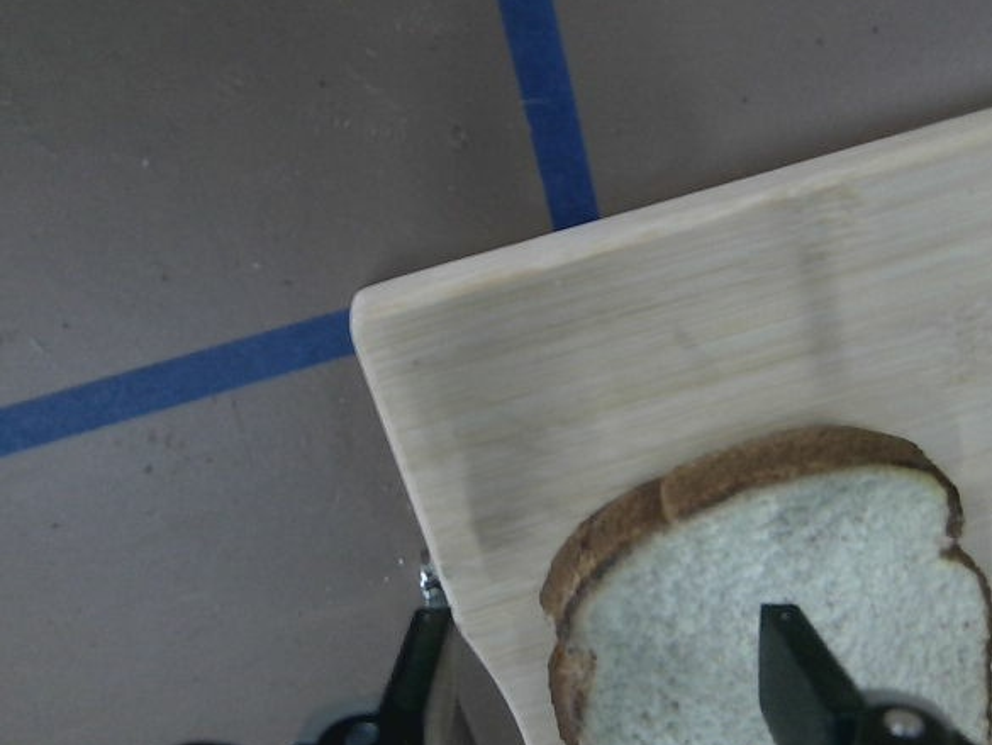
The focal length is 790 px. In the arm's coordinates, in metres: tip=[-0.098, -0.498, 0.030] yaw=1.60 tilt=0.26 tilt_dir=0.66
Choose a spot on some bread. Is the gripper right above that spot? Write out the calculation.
Bread: pixel (835, 521)
Going straight down, the gripper lands at: (596, 621)
Gap right in the picture ≈ 0.052 m
Gap up in the picture ≈ 0.020 m
Picture right, in the arm's axes = (cos(yaw), sin(yaw)) = (cos(1.60), sin(1.60)) = (-0.029, 1.000)
Picture up, in the arm's axes = (-sin(yaw), cos(yaw)) = (-1.000, -0.029)
Move = gap right × picture right + gap up × picture up = 0.052 × (-0.029, 1.000) + 0.020 × (-1.000, -0.029) = (-0.022, 0.051) m
New position = tip + move = (-0.098, -0.498) + (-0.022, 0.051) = (-0.120, -0.447) m
Length of the move = √((-0.022)² + 0.051²) = 0.056 m
Lined up (within 0.02 m)? 0.056 ≥ 0.02, so no
